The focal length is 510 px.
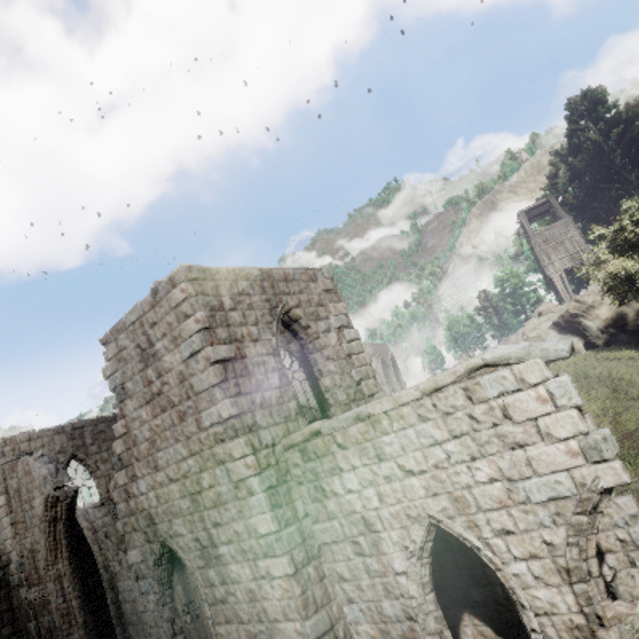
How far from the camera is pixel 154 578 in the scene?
512 inches

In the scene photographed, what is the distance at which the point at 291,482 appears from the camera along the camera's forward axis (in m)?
11.4

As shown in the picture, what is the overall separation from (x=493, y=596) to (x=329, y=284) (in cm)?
898

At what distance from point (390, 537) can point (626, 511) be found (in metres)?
4.75

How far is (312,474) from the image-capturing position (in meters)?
11.2

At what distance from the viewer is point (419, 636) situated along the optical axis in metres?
9.97

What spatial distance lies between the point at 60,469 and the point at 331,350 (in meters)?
10.9

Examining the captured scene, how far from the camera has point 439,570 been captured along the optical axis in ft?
43.3

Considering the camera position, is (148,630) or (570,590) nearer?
(570,590)

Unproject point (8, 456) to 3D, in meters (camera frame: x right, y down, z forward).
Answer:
(-12.25, 5.46, 18.66)

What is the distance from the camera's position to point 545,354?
8.42 m

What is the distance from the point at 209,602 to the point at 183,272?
7.77 meters

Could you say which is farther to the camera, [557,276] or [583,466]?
[557,276]

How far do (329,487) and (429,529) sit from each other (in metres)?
2.15

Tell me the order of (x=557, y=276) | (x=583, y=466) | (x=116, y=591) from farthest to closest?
(x=557, y=276), (x=116, y=591), (x=583, y=466)

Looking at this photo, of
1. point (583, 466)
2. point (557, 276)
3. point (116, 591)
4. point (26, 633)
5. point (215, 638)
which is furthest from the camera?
point (557, 276)

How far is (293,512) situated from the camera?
11.0 m

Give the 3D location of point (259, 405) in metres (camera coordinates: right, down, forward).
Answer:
(-1.45, 1.99, 11.66)

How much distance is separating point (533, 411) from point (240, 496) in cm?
608

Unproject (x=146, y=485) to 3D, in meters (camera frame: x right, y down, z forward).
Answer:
(-4.61, 4.42, 13.05)

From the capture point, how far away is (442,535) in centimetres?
1309

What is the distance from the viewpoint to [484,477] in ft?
29.9

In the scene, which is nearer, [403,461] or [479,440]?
[479,440]
